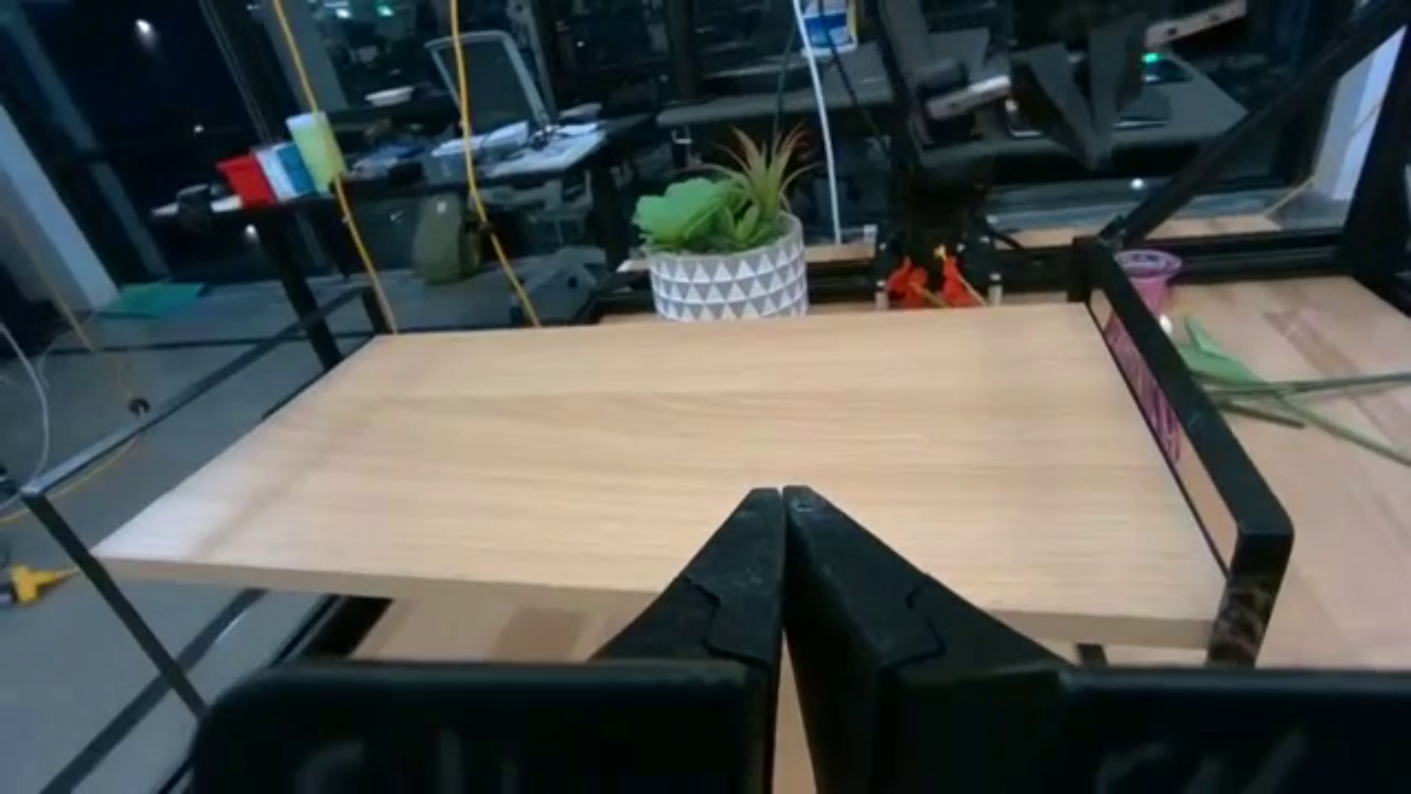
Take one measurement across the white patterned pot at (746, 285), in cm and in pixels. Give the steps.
True size ≈ 12.8 cm
Edges: (651, 281), (806, 264)
Size in the image = √((806 − 651)² + (281 − 264)²) = 156 px
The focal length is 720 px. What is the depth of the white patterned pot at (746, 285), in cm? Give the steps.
Depth = focal length × true size ÷ size in the image = 720 × 12.8 ÷ 156 = 59.1 cm
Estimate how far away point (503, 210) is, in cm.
291.9
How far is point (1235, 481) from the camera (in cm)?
17.7
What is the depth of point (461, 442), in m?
0.319
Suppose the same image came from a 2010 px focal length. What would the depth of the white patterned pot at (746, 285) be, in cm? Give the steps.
Depth = focal length × true size ÷ size in the image = 2010 × 12.8 ÷ 156 = 164.9 cm
